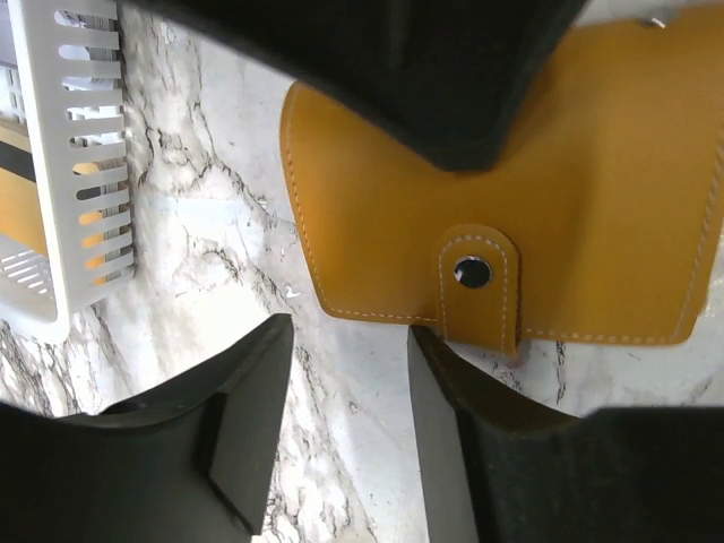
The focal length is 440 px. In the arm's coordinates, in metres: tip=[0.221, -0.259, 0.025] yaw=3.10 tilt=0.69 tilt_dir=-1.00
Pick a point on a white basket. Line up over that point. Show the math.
White basket: pixel (43, 289)
Going straight down, the gripper lands at: (363, 317)
Offset right in the image: about -0.149 m
Offset up in the image: about -0.004 m
Image right, in the arm's axes = (cos(yaw), sin(yaw)) = (cos(3.10), sin(3.10)) = (-0.999, 0.042)
Image up, in the arm's axes = (-sin(yaw), cos(yaw)) = (-0.042, -0.999)
Move = offset right * image right + offset up * image up = -0.149 * (-0.999, 0.042) + (-0.004) * (-0.042, -0.999) = (0.149, -0.002) m
Goal = tip + move = (0.221, -0.259) + (0.149, -0.002) = (0.370, -0.261) m
Length of the move = sqrt(0.149^2 + (-0.002)^2) = 0.149 m
Already lined up (within 0.02 m)? 0.149 >= 0.02, so no
